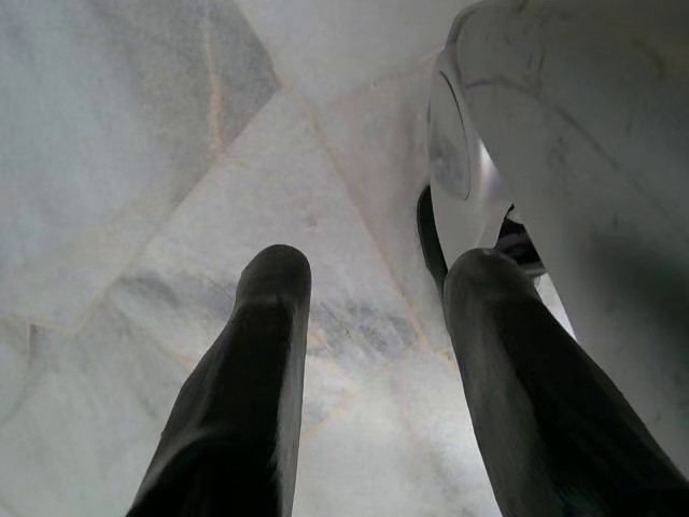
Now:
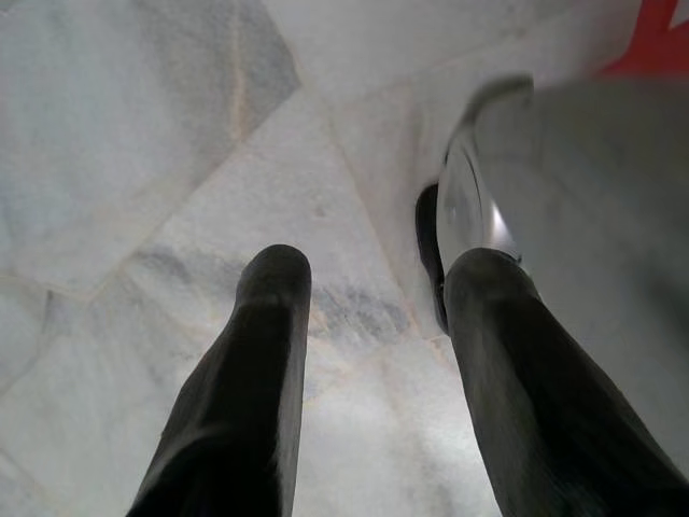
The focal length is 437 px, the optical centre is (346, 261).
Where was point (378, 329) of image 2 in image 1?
[384, 343]
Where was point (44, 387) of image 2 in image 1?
[34, 427]
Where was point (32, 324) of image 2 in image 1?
[17, 362]
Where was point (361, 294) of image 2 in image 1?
[362, 307]
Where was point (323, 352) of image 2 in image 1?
[326, 372]
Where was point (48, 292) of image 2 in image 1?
[32, 326]
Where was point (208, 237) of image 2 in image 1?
[194, 257]
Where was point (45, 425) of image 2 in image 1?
[38, 468]
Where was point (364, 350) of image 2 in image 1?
[370, 368]
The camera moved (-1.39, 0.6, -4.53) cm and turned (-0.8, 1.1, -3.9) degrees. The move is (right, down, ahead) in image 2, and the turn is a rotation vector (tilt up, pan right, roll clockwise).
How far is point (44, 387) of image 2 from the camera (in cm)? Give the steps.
In image 1: (34, 427)
Lens distortion: small
With the camera's turn undone = (34, 427) rotated by (0.8, -1.1, 3.9) degrees = (12, 400)
Shift in x = 12 − 44 = -32 px
Pixels from centre = 12 − 346 = -334 px
Depth = (focal length × move right − pixels from centre × move ahead) ÷ shift = (437 × (-1.39) − (-334) × (-4.53)) ÷ (-32) = (-607.43 − 1513.02) ÷ (-32) = -2120.45 ÷ (-32) = 66.3 cm
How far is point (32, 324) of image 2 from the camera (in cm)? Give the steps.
In image 1: (17, 362)
Lens distortion: small
With the camera's turn undone = (17, 362) rotated by (0.8, -1.1, 3.9) degrees = (-1, 334)
Shift in x = -1 − 32 = -33 px
Pixels from centre = -1 − 346 = -347 px
Depth = (focal length × move right − pixels from centre × move ahead) ÷ shift = (437 × (-1.39) − (-347) × (-4.53)) ÷ (-33) = (-607.43 − 1571.91) ÷ (-33) = -2179.34 ÷ (-33) = 66.0 cm
